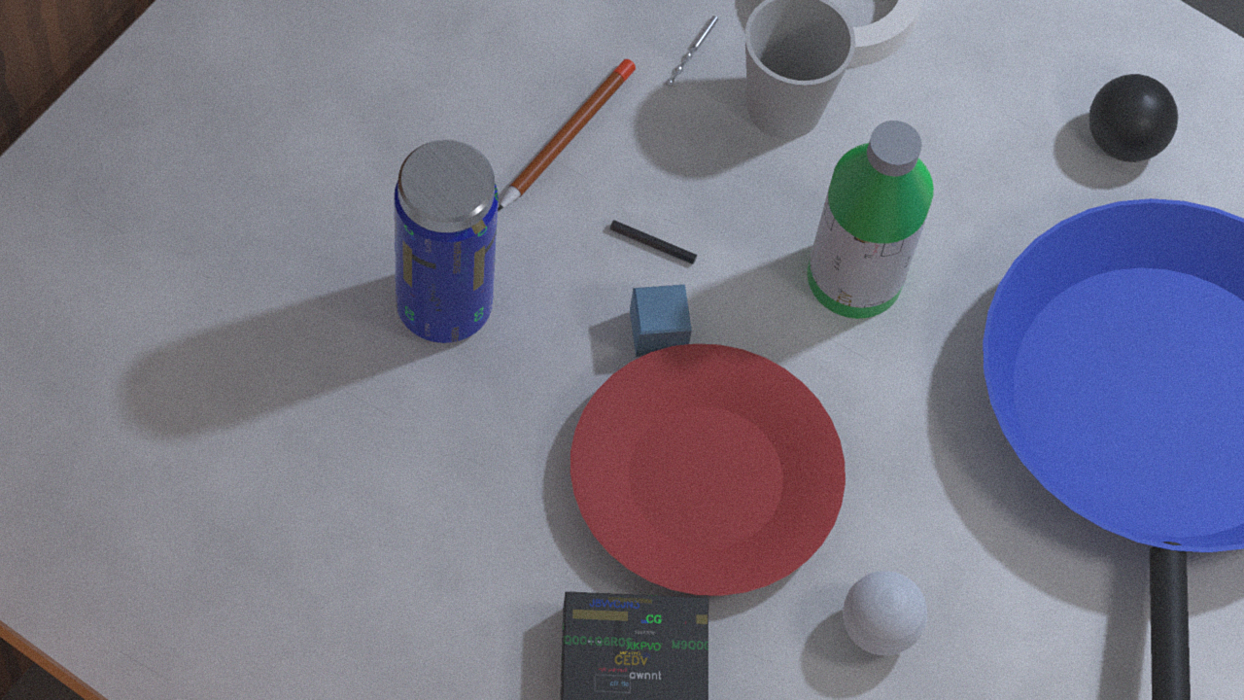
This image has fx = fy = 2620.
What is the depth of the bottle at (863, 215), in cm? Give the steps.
Physical span ~ 5.9 cm
Opposite edges: (824, 205), (921, 232)
Apparent span = sqrt((921 - 824)**2 + (232 - 205)**2) = 101 px
Depth = focal length * physical span / apparent span = 2620 * 5.9 / 101 = 153.0 cm
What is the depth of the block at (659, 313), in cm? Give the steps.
Physical span ~ 3.9 cm
Opposite edges: (656, 286), (664, 348)
Apparent span = sqrt((664 - 656)**2 + (348 - 286)**2) = 63 px
Depth = focal length * physical span / apparent span = 2620 * 3.9 / 63 = 162.2 cm
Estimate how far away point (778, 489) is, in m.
1.58
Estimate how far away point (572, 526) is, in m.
1.57
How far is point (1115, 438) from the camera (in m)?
1.61
